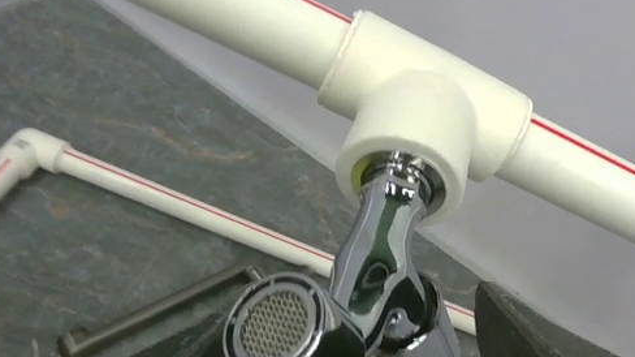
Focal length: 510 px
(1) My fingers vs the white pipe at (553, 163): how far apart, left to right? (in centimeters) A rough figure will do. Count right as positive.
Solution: 6
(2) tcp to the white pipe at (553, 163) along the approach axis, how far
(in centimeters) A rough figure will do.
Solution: 4
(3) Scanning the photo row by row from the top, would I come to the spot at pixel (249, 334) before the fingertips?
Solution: no
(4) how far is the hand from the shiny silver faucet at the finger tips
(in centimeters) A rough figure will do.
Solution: 3
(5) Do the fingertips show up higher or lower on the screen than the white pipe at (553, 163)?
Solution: lower
